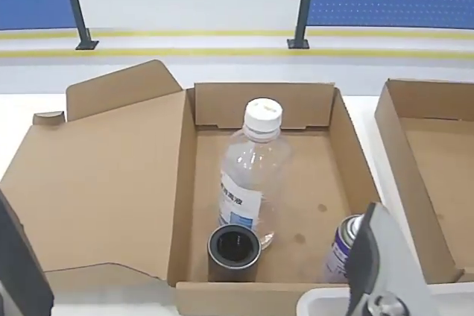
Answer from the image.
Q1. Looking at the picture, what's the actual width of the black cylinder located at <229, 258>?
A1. 4.9 centimetres

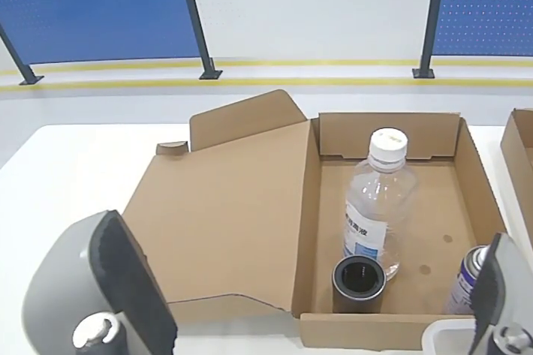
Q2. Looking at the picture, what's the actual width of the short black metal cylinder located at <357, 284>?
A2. 5.0 centimetres

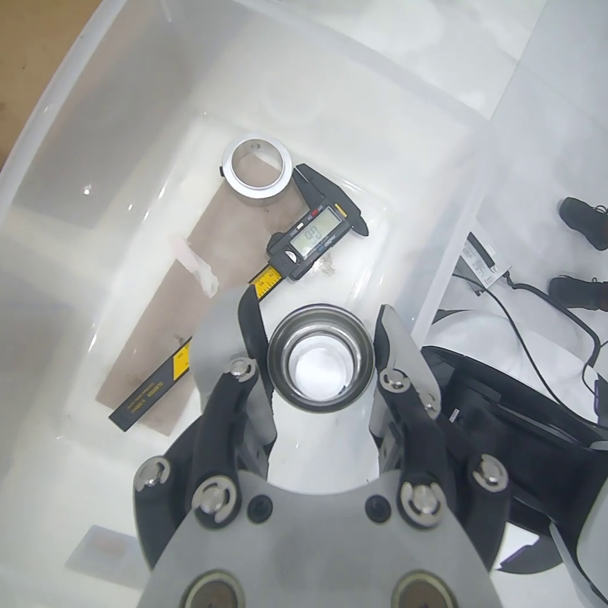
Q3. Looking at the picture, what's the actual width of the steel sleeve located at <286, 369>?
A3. 4.3 centimetres

